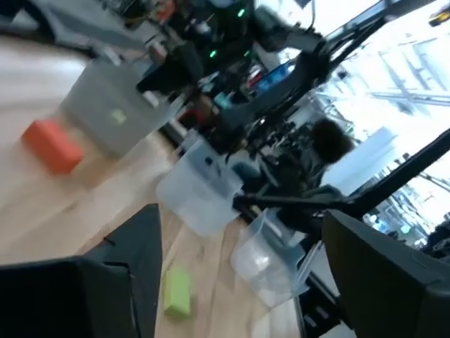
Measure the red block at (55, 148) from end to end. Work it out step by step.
Real span ≈ 6.7 cm
Opposite edges: (31, 123), (73, 167)
Span in the image = √((73 - 31)² + (167 - 123)²) = 61 px
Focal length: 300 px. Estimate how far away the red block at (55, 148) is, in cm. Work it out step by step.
Distance from the camera = focal length · real span / span in the image = 300 · 6.7 / 61 = 33.0 cm
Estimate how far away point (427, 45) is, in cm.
350.2
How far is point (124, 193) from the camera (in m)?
0.445
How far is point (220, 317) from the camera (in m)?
0.421
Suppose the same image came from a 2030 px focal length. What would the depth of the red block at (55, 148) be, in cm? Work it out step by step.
Distance from the camera = focal length · real span / span in the image = 2030 · 6.7 / 61 = 223.0 cm
